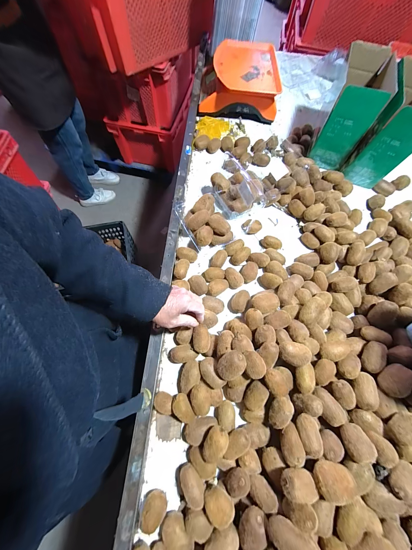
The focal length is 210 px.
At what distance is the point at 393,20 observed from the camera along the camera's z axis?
100.5cm

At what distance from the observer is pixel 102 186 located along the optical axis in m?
1.62

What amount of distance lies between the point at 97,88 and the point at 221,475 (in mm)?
2015

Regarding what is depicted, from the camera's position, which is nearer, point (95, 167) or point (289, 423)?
point (289, 423)

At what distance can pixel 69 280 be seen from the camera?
34.9cm

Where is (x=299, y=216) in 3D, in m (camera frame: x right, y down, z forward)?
(0.286, -0.179, 0.650)

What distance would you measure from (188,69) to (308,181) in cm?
137.4

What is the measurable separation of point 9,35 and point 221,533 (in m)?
1.58

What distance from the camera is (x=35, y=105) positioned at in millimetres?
911

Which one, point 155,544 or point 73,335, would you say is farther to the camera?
point 155,544

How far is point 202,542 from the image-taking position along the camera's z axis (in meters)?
0.37

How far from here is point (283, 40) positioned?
5.660 feet

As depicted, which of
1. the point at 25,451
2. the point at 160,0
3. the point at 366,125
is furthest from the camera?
the point at 160,0

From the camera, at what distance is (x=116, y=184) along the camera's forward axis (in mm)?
1664

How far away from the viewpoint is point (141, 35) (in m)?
0.86

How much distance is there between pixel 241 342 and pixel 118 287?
0.26 m

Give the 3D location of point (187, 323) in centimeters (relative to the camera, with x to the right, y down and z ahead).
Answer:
(-3.9, 10.0, 43.7)

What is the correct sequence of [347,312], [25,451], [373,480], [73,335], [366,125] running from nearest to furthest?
1. [25,451]
2. [73,335]
3. [373,480]
4. [347,312]
5. [366,125]

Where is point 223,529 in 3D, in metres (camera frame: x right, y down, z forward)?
(0.029, 0.423, 0.354)

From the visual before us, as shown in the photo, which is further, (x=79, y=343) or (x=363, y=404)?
(x=363, y=404)

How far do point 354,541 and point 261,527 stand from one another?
0.14 m

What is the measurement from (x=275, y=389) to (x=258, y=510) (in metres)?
0.18

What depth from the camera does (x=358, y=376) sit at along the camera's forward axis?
0.45 metres
